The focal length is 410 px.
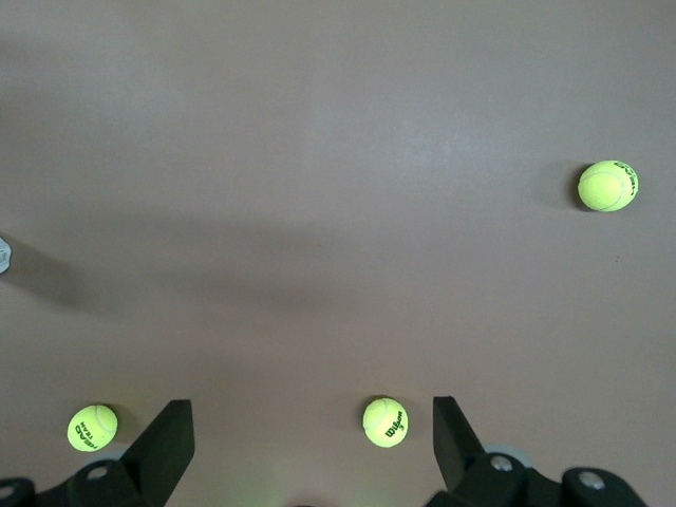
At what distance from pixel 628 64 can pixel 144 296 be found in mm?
765

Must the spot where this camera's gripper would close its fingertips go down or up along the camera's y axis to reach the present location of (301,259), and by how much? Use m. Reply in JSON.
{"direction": "up", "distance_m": 0.054}

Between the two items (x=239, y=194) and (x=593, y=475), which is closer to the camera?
(x=593, y=475)

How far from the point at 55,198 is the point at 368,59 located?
0.505m

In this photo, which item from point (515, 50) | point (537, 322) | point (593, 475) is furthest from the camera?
point (537, 322)

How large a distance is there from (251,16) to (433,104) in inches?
10.83

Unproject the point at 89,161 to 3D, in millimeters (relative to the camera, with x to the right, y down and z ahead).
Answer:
(-371, -139, 599)

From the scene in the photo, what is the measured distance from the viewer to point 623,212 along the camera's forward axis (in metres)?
0.575

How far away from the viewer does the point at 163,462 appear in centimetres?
12.5

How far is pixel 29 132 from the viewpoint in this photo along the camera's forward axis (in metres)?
0.596

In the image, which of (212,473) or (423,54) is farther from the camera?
(212,473)

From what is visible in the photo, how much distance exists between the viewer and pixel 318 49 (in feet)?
1.823

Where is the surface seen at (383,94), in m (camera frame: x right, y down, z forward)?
(0.060, -0.222, 0.562)

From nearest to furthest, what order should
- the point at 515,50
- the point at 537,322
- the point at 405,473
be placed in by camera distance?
the point at 515,50, the point at 537,322, the point at 405,473

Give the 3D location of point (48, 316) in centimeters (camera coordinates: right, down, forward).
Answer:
(-46.8, 9.8, 64.7)

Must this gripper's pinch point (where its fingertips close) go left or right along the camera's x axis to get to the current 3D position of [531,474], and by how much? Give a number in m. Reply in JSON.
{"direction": "right", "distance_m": 0.059}

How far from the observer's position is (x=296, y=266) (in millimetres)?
613

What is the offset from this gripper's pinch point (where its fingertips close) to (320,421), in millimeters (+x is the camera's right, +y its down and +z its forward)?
(-21, 210, 495)

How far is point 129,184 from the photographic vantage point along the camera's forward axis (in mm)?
603

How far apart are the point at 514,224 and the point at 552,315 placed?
151 millimetres

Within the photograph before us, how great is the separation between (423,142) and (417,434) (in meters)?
0.454

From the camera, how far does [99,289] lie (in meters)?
0.635

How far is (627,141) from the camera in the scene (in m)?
0.557

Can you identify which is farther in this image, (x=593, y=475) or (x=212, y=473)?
(x=212, y=473)

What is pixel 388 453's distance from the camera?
0.663 metres

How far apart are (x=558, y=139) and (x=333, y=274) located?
368 millimetres

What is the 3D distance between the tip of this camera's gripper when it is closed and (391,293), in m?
0.458
